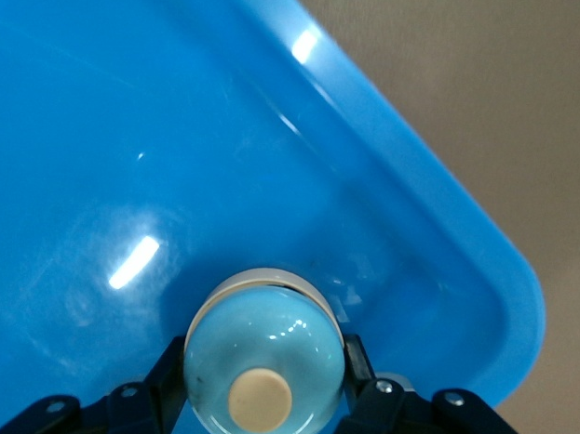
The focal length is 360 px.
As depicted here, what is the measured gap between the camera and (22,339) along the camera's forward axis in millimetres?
156

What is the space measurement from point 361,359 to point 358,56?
4.57 inches

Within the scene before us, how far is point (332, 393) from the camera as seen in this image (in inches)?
4.90

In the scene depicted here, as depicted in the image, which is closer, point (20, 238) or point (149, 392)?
point (149, 392)

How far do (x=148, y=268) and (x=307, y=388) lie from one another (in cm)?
8.1

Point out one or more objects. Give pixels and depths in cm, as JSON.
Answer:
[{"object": "tray floor", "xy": [223, 135], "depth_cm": 14.1}, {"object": "light blue bell", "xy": [263, 358], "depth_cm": 12.0}]

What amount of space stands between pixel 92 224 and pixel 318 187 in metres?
0.095

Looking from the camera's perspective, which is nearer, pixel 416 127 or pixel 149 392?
pixel 149 392

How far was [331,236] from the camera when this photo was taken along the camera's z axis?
14.9cm

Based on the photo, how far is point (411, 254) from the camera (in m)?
0.150

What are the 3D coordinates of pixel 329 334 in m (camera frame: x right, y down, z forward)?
(0.014, 0.042, 0.128)

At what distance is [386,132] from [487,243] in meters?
0.050

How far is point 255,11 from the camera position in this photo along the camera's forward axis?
0.107 m

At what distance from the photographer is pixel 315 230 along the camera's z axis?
5.84 inches

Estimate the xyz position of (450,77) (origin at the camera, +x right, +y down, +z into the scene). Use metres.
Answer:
(0.064, -0.056, 0.144)

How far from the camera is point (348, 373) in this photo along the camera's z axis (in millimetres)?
133

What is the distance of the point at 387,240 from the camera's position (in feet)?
0.489

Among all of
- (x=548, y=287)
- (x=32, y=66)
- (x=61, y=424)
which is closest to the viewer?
(x=61, y=424)
